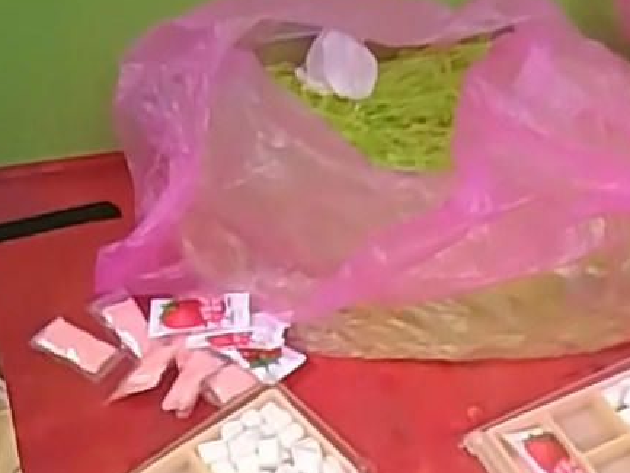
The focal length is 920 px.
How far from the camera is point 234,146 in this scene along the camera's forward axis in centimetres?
51.9

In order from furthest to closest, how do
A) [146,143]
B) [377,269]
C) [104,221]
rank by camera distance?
[104,221]
[146,143]
[377,269]

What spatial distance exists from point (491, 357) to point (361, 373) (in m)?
0.074

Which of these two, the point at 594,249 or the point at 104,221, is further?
the point at 104,221

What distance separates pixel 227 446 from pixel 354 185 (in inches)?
5.95

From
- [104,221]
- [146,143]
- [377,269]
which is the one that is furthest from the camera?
[104,221]

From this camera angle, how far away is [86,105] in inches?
27.77

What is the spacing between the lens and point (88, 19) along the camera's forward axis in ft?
1.784

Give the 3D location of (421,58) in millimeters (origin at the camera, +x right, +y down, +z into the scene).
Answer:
(73, -122, 640)

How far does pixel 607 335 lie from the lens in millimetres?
527

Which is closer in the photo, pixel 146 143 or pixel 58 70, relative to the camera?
pixel 146 143

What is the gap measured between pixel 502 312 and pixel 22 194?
1.164 ft

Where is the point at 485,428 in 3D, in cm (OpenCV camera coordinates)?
(8.9, 10.0, 48.1)

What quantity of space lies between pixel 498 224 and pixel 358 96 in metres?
0.159

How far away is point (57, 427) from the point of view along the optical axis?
481mm

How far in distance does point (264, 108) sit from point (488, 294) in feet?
0.538

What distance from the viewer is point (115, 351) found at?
1.697 feet

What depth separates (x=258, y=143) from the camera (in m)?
0.505

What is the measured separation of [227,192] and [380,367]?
0.130 m

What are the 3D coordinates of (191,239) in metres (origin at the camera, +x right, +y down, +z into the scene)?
(-0.073, 0.002, 0.543)

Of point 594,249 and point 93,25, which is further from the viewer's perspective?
point 93,25

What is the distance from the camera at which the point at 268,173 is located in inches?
19.92

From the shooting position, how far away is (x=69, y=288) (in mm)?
546
